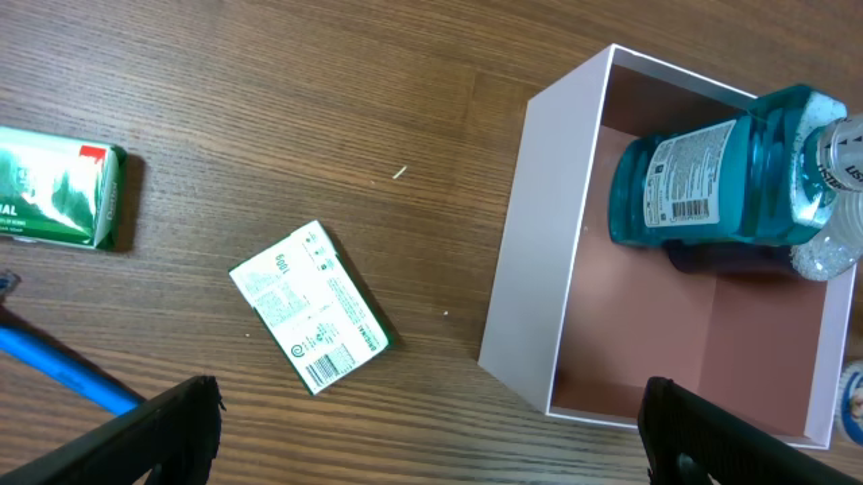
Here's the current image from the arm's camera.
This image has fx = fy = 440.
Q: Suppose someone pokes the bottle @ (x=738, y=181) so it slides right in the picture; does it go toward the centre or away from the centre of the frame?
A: Away from the centre.
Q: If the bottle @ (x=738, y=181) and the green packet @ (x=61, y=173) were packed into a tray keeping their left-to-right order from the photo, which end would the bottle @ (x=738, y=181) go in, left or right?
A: Right.
